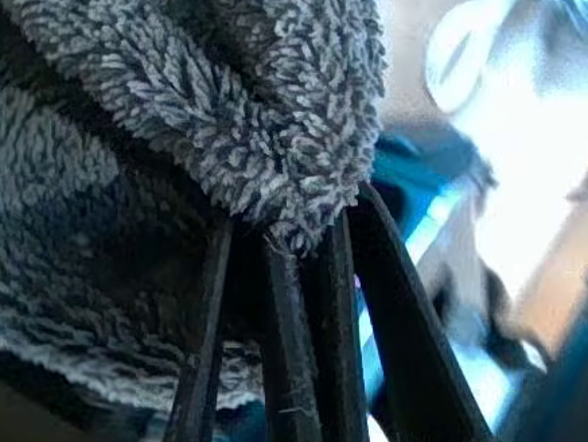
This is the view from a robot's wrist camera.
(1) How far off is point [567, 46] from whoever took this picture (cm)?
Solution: around 162.3 centimetres
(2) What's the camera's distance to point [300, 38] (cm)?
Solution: around 11.6 centimetres
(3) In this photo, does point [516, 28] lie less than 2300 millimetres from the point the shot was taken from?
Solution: yes
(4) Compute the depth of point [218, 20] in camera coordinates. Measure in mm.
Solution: around 119 millimetres
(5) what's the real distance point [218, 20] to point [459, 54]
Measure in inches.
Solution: around 44.4 inches
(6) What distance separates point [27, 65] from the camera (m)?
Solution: around 0.133 metres
